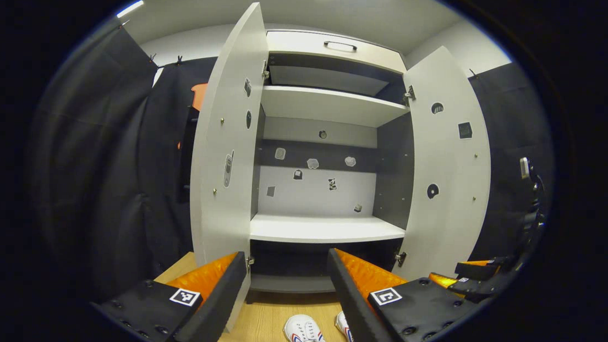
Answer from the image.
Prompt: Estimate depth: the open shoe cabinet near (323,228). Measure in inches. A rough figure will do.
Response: 20 in

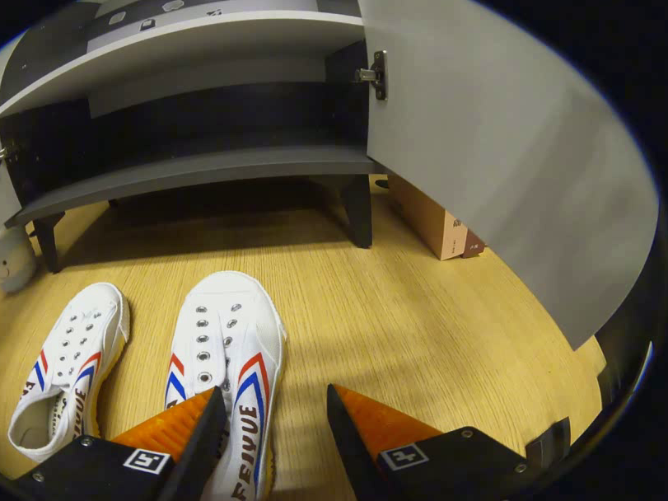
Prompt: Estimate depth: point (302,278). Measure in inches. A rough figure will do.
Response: 12 in

